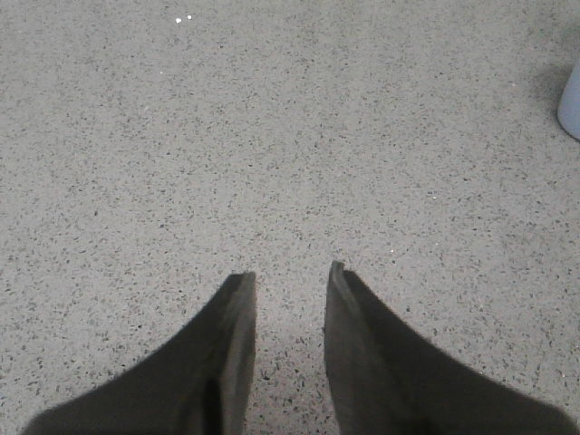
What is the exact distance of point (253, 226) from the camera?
311 millimetres

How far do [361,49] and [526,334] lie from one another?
27.9 centimetres

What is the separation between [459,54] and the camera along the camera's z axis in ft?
1.375

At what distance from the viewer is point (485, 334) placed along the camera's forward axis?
274mm

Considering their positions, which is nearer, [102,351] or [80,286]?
[102,351]

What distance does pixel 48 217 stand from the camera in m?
0.312

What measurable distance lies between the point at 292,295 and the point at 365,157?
12.8cm

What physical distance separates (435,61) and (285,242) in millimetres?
235

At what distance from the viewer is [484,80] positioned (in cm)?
40.1

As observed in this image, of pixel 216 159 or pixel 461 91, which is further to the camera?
pixel 461 91

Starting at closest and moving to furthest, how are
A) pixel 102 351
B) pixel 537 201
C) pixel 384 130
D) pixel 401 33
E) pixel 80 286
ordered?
pixel 102 351
pixel 80 286
pixel 537 201
pixel 384 130
pixel 401 33

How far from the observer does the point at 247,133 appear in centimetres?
35.9

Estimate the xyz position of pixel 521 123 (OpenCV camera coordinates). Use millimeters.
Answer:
(192, -61, 372)

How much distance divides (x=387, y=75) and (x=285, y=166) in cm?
13.8

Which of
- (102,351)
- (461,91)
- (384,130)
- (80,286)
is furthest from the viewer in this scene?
(461,91)

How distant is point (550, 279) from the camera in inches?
11.60

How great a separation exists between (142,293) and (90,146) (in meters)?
0.135

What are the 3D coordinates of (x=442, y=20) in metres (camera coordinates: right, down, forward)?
(0.152, -0.177, 0.448)

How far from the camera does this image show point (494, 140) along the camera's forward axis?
0.361 m

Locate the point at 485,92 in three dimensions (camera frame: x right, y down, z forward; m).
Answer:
(0.170, -0.091, 0.391)

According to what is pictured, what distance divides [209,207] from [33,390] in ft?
0.490

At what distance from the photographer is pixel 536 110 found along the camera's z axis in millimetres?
381

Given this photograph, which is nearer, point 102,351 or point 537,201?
point 102,351
